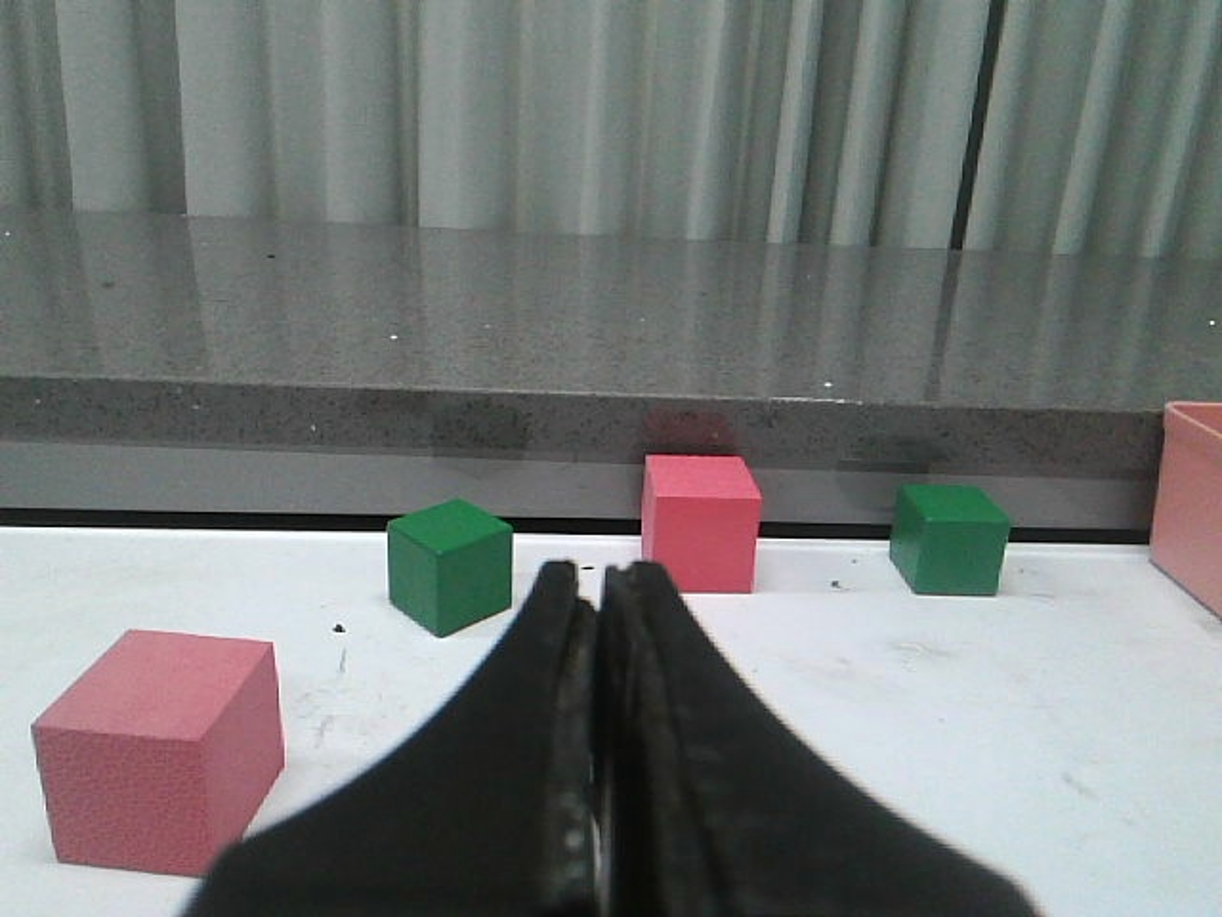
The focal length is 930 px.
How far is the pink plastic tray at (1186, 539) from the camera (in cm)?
56.7
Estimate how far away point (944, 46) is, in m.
1.128
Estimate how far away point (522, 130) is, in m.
1.158
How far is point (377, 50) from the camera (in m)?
1.118
